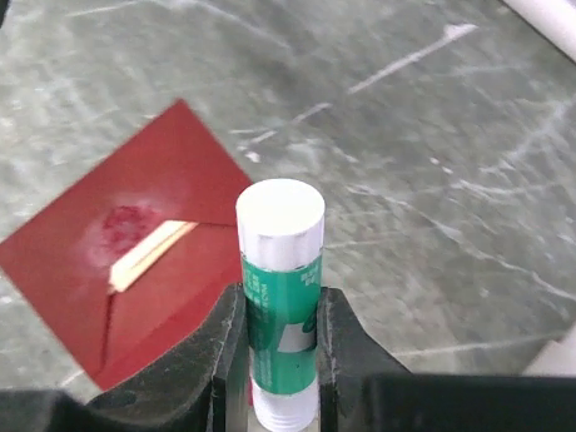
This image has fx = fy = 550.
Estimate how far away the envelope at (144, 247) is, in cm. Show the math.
Physical span ~ 16.5 cm
Opposite edges: (47, 326), (242, 170)
Span in the image = sqrt((242 - 47)**2 + (326 - 170)**2) = 250 px
Depth = focal length * physical span / span in the image = 550 * 16.5 / 250 = 36.3 cm
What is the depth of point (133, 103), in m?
0.372
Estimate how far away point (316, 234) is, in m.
0.119
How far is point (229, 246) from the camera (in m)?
0.362
